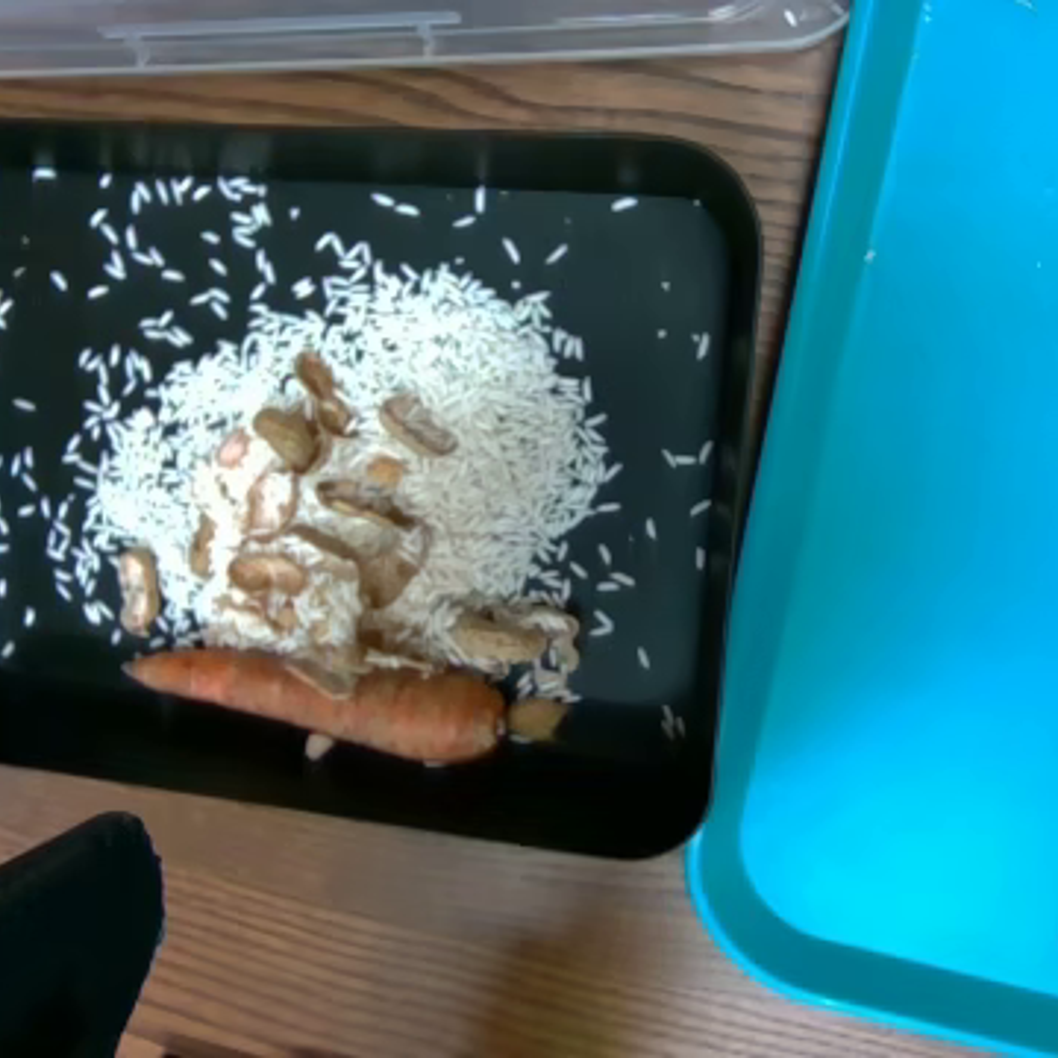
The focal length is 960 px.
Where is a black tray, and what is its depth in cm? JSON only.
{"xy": [598, 794], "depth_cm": 29.2}
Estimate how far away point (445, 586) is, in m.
0.285
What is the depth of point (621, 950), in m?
0.318
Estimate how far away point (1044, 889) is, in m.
0.285
